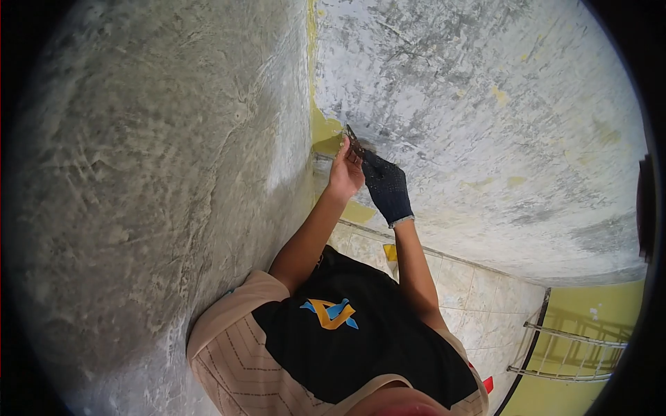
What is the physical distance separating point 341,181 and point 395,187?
137mm

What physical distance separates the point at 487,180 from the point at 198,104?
22.49 inches

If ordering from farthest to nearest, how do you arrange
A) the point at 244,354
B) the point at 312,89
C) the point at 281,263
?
the point at 281,263, the point at 312,89, the point at 244,354

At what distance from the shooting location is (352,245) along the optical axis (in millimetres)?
1479

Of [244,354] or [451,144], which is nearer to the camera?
[244,354]

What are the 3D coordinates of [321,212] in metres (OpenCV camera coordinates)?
(-0.017, 0.009, 0.477)

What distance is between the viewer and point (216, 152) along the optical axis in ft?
0.49

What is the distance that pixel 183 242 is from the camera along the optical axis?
0.451ft

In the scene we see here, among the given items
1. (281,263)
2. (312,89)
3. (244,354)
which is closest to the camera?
(244,354)

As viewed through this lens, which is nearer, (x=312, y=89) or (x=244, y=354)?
(x=244, y=354)

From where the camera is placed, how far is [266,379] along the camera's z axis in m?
0.14

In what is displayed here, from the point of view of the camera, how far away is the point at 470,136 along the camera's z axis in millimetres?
319

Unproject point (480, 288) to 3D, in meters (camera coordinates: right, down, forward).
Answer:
(1.359, 0.716, 1.450)

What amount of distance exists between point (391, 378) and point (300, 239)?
1.156 ft

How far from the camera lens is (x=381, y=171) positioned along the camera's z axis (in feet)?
1.32

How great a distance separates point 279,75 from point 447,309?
6.116 feet

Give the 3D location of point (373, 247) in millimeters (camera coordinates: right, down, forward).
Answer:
(319, 277, 1491)

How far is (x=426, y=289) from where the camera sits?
15.46 inches

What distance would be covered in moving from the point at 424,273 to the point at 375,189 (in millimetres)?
207

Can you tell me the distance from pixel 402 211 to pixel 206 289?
1.108 ft

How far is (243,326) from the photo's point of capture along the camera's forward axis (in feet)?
0.58

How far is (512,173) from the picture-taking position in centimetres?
34.6
